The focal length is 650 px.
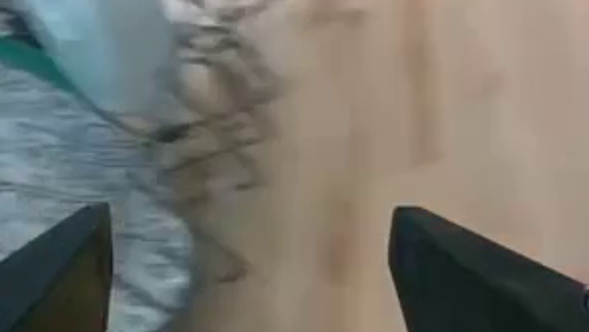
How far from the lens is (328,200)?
38.8 centimetres

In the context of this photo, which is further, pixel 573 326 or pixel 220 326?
pixel 220 326

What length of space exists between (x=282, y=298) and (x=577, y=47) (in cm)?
20.5

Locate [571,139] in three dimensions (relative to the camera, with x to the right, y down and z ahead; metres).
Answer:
(0.131, -0.013, 0.335)

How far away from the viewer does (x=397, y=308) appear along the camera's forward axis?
12.97 inches

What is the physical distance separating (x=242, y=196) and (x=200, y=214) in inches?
1.28

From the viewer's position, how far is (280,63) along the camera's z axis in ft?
1.594

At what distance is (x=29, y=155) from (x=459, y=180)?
0.790 ft

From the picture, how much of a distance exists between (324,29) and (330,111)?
85mm

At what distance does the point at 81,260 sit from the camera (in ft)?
0.269

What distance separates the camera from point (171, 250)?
37.2 centimetres

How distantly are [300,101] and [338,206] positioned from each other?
0.098 meters

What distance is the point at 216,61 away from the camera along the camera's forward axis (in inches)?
20.63

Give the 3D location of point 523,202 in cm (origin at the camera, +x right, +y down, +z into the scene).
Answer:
(10.6, 1.6, 32.9)

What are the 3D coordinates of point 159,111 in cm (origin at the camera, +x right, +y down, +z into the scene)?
(-8.1, -3.2, 38.1)

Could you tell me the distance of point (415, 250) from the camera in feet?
0.331

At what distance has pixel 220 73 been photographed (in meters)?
0.513

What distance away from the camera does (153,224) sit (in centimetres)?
38.5

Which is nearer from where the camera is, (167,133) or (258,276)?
(258,276)

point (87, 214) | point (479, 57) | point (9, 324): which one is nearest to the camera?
point (9, 324)

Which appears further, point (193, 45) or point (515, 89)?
point (193, 45)

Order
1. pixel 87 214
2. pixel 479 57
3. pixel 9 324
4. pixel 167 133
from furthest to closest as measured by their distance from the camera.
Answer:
pixel 167 133
pixel 479 57
pixel 87 214
pixel 9 324

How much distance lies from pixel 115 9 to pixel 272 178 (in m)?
0.152
